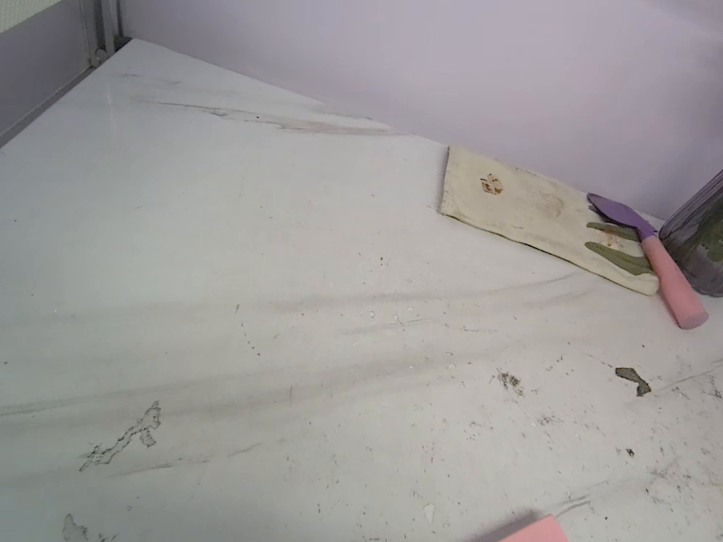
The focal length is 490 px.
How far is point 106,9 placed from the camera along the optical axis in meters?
0.56

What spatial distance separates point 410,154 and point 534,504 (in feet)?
1.21

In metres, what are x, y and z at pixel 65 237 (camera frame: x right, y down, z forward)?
(-0.199, -0.019, 0.354)

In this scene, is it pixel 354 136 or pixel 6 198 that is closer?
pixel 6 198

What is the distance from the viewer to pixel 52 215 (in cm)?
36.6

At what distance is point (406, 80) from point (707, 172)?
1.246 feet

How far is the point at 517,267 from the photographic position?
1.498 ft

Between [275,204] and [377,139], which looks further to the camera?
[377,139]

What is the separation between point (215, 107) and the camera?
513mm

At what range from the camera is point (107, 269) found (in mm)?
344

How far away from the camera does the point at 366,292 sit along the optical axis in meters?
0.39

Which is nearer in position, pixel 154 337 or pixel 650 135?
pixel 154 337

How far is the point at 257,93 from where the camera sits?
55.2 centimetres

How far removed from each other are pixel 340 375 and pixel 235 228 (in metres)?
0.15

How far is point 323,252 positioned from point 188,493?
203 mm

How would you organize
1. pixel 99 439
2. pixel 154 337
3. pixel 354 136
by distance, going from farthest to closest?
pixel 354 136
pixel 154 337
pixel 99 439

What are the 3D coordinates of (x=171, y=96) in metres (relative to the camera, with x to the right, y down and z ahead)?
(-0.181, -0.155, 0.506)

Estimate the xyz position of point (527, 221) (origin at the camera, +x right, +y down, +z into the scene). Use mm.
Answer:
(173, -46, 500)

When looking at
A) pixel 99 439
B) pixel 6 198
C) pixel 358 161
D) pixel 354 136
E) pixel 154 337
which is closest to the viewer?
pixel 99 439

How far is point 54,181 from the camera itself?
0.39 meters

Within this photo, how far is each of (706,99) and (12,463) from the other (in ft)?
2.23

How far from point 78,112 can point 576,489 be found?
48.6 centimetres

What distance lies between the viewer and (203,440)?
0.903 ft
